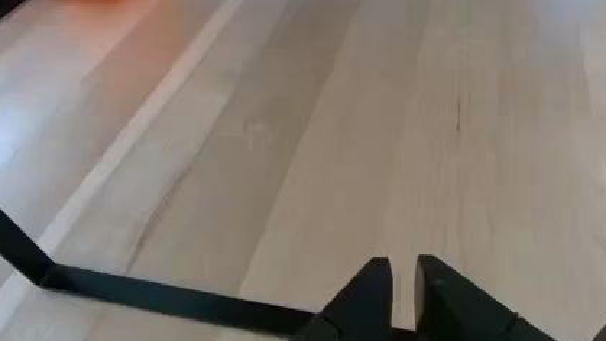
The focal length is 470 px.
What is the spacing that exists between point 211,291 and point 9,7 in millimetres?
304

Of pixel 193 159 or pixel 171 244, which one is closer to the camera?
pixel 171 244

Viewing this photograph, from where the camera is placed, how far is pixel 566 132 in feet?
0.72

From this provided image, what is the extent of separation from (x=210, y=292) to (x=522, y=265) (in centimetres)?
12.2

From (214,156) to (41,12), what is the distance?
218mm

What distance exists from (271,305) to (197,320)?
27mm

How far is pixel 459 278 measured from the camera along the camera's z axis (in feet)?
0.29

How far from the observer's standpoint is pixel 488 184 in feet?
0.67

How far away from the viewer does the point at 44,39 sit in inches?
13.30

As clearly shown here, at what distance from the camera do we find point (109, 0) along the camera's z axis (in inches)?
14.53

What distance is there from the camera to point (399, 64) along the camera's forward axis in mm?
274

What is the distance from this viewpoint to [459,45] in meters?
0.28

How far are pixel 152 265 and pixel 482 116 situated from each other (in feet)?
0.56

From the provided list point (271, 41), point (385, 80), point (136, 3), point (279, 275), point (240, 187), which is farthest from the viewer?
point (136, 3)

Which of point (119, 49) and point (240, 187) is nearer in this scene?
point (240, 187)

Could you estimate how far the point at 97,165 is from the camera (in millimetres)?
245

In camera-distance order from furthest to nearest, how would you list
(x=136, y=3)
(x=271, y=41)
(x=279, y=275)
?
(x=136, y=3), (x=271, y=41), (x=279, y=275)

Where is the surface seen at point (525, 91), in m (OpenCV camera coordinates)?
(0.121, -0.043, 0.243)

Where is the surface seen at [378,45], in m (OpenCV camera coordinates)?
(0.047, -0.077, 0.290)

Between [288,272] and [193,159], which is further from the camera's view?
[193,159]

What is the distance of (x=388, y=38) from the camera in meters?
0.29

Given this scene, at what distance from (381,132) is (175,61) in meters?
0.14

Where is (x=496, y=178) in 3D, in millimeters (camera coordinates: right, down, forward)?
(88, 4, 205)
